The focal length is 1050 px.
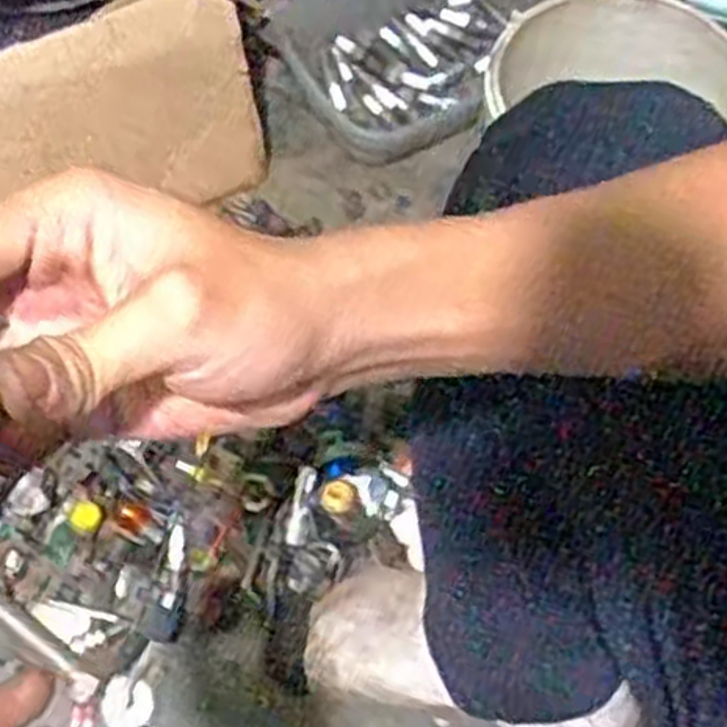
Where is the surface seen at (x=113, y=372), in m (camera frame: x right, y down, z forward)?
(-0.063, 0.002, 0.256)

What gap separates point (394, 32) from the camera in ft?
3.225

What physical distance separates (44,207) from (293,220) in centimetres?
65.3

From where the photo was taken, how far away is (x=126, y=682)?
729mm

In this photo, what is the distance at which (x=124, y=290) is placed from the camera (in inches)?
10.78

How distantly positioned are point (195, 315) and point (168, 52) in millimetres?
608

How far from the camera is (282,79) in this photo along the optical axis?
0.912m

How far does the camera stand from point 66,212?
10.52 inches

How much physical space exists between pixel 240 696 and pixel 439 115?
1.714ft

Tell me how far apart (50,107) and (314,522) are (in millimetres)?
376

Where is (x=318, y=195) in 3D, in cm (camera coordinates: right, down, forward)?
(-4.3, -14.6, 92.6)

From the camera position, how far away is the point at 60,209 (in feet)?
0.875

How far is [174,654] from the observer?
0.740 m

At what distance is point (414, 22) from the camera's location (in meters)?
0.993

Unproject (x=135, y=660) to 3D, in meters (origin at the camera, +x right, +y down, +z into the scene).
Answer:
(-0.164, 0.213, 0.734)

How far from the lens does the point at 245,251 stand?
0.279 meters
